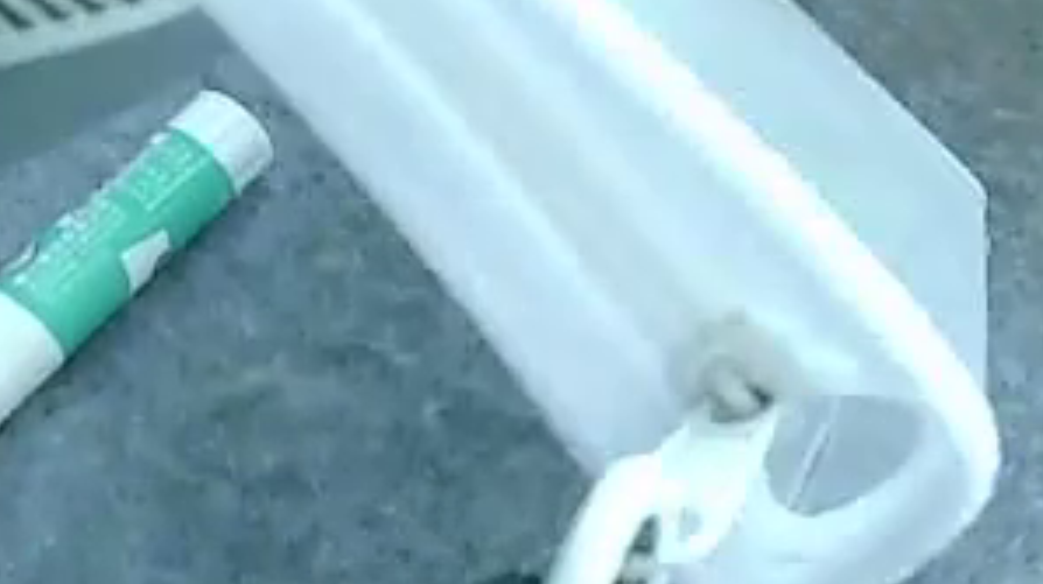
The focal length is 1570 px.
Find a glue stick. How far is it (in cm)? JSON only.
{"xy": [92, 271], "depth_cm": 29.4}
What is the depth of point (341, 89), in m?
0.129
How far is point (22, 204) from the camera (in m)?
0.320
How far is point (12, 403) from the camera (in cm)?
28.8
